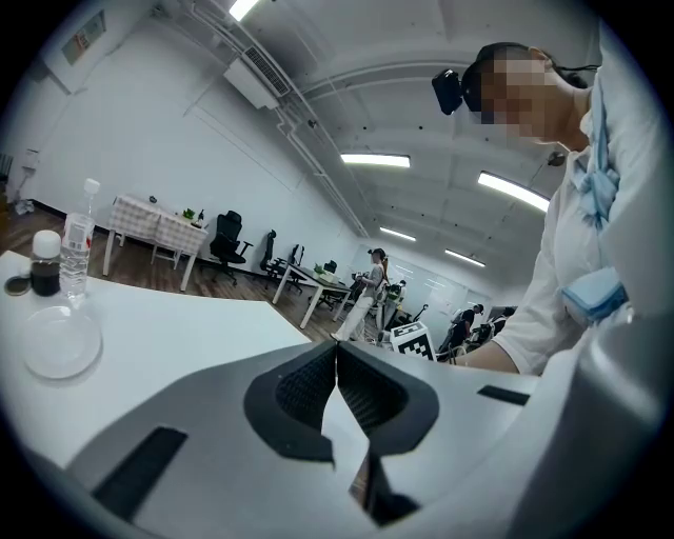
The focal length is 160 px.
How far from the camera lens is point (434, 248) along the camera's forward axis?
5115 millimetres

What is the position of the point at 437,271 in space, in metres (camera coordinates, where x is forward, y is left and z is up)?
(4.927, -3.453, -0.179)

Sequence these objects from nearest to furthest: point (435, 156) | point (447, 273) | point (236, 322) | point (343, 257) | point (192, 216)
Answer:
point (236, 322) < point (192, 216) < point (435, 156) < point (447, 273) < point (343, 257)

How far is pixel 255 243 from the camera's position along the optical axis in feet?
10.21

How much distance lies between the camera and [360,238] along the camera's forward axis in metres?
6.30

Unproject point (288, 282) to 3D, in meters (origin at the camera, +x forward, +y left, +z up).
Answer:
(4.084, 1.276, -0.443)

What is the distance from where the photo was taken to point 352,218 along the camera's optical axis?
5.05 m

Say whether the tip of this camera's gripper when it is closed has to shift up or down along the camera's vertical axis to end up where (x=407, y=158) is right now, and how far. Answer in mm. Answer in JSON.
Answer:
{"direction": "up", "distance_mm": 1518}

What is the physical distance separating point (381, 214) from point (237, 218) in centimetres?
453.1

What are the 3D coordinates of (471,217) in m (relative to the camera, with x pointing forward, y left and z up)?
(3.252, -3.417, 1.233)

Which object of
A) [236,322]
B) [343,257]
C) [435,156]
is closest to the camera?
[236,322]

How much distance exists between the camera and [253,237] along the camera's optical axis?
3.02 meters

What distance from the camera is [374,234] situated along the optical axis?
6107 millimetres

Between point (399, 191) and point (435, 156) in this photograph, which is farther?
point (399, 191)

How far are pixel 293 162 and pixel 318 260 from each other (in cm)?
288.0

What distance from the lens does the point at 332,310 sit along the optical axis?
3874 mm

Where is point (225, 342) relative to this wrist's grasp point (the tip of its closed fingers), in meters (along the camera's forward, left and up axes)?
(0.215, 0.280, -0.136)

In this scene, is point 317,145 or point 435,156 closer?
point 435,156

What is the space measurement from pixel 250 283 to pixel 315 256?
2.33 meters

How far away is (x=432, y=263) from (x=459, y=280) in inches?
43.13

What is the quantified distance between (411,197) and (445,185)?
1176mm

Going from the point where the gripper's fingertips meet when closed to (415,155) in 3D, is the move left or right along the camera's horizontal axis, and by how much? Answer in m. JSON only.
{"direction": "right", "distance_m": 1.513}

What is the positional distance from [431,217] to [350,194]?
8.442 ft

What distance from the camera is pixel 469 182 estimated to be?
2378mm

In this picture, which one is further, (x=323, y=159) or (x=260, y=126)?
(x=323, y=159)

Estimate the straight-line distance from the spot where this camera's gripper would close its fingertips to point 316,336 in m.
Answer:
2.41

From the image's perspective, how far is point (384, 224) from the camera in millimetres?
5813
